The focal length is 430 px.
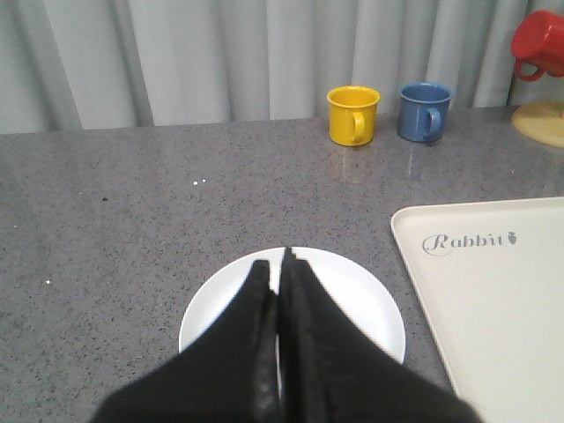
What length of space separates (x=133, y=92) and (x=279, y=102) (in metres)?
0.24

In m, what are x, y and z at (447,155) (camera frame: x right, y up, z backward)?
(0.231, 0.051, -0.609)

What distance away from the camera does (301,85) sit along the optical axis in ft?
2.32

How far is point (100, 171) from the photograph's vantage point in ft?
2.04

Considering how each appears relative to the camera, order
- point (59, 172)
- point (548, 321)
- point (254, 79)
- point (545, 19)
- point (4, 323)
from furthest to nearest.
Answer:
point (254, 79) > point (59, 172) > point (545, 19) > point (4, 323) > point (548, 321)

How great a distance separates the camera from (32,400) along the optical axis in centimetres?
34.0

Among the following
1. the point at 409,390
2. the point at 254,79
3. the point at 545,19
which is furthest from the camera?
the point at 254,79

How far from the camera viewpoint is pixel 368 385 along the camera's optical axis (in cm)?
6.4

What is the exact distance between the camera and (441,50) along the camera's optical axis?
68.1 centimetres

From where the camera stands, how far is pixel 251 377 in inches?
2.50

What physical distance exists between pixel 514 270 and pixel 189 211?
35.9 cm

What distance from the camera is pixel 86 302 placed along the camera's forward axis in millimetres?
421

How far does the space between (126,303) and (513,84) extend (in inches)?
26.58

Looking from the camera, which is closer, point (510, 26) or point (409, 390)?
point (409, 390)

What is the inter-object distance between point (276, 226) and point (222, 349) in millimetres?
426

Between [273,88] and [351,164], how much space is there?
0.20m

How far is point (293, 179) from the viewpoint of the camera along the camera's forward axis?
57.9cm

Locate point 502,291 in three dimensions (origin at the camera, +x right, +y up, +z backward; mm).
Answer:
(201, -91, -398)

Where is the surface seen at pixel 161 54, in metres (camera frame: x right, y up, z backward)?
(-0.185, 0.210, -0.663)

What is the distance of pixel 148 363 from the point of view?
0.36m

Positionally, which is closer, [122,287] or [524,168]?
[122,287]

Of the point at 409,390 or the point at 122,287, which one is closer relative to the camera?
the point at 409,390

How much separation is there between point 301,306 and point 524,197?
51.2cm
